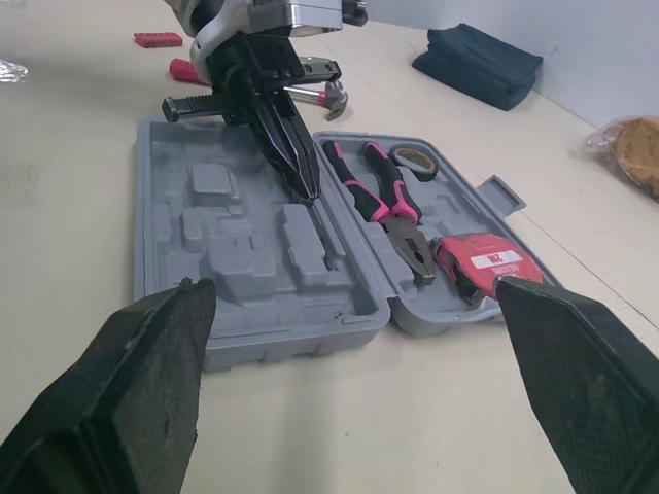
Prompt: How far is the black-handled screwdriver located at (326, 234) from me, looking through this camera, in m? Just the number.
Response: 0.247

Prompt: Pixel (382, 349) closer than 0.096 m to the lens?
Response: No.

